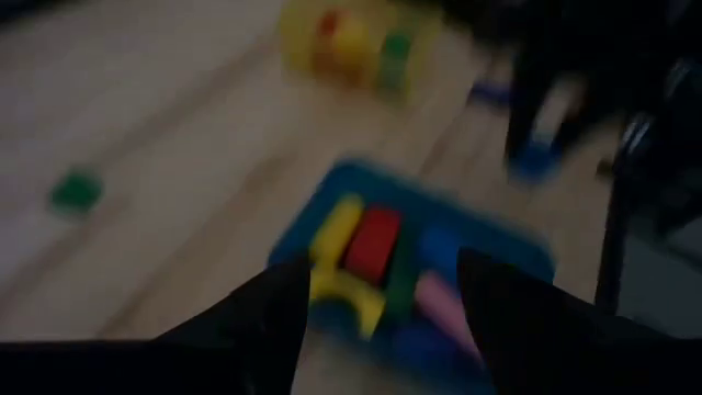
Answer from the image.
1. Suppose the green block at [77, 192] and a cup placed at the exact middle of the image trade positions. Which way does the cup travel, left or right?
left
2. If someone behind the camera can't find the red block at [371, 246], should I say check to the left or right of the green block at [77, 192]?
right
